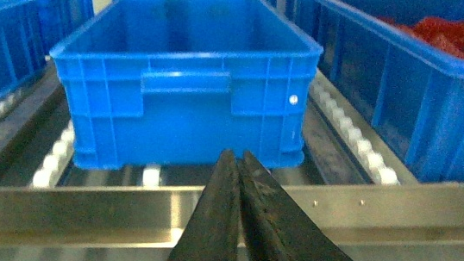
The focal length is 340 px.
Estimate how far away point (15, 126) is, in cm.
53.1
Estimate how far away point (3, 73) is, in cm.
68.1
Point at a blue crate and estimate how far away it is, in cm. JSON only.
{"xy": [173, 80], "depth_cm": 37.6}
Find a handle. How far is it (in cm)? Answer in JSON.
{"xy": [156, 82], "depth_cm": 37.6}
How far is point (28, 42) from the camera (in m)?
0.769
